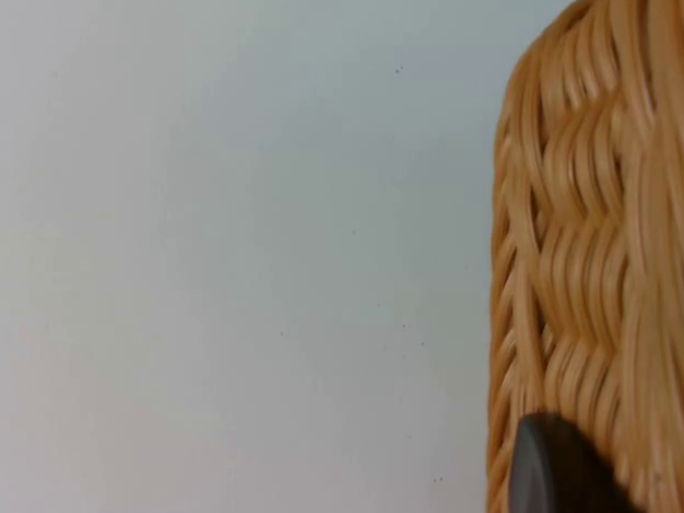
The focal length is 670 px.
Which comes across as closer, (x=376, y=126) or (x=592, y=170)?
(x=592, y=170)

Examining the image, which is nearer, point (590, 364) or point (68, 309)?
point (590, 364)

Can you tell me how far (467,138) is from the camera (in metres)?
0.33

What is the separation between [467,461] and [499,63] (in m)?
0.20

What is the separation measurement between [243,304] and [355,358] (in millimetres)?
52

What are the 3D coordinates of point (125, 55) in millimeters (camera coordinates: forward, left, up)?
(285, 91, 84)

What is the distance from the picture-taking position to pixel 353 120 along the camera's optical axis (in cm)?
31.2

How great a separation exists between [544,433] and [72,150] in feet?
0.73

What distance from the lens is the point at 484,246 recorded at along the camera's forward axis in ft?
1.03

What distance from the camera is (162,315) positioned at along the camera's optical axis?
0.26m

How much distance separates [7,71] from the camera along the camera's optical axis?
10.53 inches

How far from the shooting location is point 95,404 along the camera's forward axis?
0.799ft

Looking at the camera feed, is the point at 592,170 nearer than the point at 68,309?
Yes

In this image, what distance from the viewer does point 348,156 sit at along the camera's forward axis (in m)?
0.31

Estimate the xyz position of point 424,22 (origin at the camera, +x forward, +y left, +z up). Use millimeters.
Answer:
(342, -42, 118)

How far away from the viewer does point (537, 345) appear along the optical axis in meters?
0.12

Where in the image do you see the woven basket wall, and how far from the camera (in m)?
(593, 244), 0.103 m

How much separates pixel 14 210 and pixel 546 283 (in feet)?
0.69
